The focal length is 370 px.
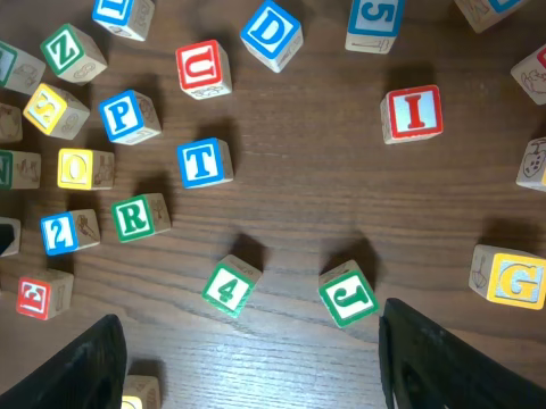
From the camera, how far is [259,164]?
277mm

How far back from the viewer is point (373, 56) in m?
0.262

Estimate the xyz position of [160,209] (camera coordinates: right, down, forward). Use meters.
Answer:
(-0.086, 0.004, 0.277)

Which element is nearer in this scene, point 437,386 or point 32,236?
point 437,386

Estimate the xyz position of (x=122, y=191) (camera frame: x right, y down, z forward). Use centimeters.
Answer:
(-12.4, -1.1, 29.4)

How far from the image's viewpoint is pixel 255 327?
28.4 centimetres

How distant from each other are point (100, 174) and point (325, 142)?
17.2 centimetres

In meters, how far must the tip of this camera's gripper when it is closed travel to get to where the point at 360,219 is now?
0.190

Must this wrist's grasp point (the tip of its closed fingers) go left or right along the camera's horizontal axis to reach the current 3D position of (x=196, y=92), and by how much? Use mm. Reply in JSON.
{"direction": "left", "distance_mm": 47}

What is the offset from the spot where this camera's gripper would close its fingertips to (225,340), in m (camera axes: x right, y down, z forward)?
(-0.029, 0.072, 0.194)

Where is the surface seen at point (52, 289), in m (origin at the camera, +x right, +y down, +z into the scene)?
(-0.174, 0.067, 0.277)

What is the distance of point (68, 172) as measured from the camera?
0.267 meters

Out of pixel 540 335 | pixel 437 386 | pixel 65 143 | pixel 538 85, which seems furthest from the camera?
pixel 65 143

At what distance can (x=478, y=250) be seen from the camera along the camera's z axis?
0.253 metres

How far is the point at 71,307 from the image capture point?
0.306 metres

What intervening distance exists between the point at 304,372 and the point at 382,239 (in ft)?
0.381

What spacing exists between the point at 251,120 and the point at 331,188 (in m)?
0.077

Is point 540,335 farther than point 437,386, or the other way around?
point 540,335

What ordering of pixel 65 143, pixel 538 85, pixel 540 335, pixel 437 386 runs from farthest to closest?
1. pixel 65 143
2. pixel 540 335
3. pixel 538 85
4. pixel 437 386

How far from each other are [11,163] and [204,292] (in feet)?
0.607

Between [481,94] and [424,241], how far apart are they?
0.342ft

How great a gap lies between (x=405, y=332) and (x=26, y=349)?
359mm

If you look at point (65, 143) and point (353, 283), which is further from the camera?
point (65, 143)

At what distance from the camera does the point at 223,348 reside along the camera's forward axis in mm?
289

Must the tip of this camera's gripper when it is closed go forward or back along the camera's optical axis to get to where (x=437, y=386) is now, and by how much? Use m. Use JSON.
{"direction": "back", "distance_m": 0.024}

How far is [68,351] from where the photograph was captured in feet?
0.233

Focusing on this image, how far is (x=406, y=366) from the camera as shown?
8.3 cm
